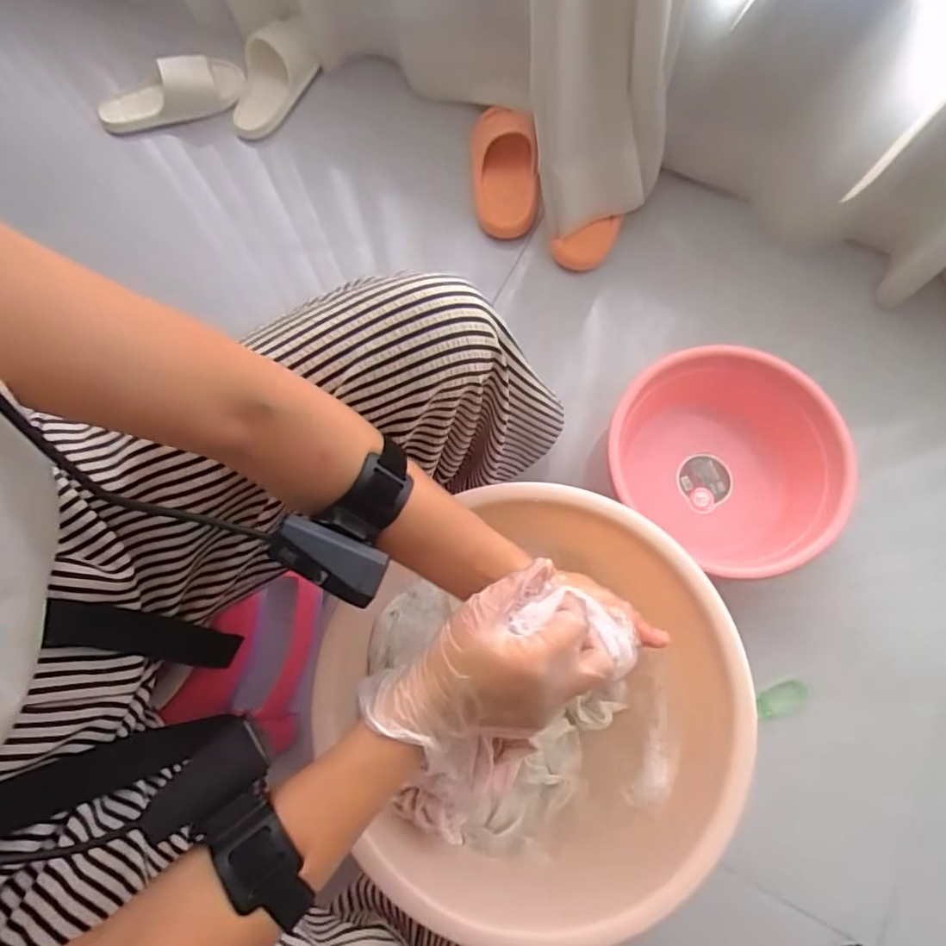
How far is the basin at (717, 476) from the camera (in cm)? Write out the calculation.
Opposite edges: (607, 462), (856, 462)
Actual size parallel to the image plane ≈ 33.8 cm
Apparent size = 856 - 607 = 249 px
Focal length ≈ 590 px
Depth = focal length * actual size / apparent size = 590 * 33.8 / 249 = 80.1 cm
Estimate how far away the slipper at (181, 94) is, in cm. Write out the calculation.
Opposite edges: (98, 105), (245, 75)
Actual size parallel to the image plane ≈ 25.7 cm
Apparent size = sqrt((245 - 98)^2 + (105 - 75)^2) = 150 px
Depth = focal length * actual size / apparent size = 590 * 25.7 / 150 = 101.1 cm
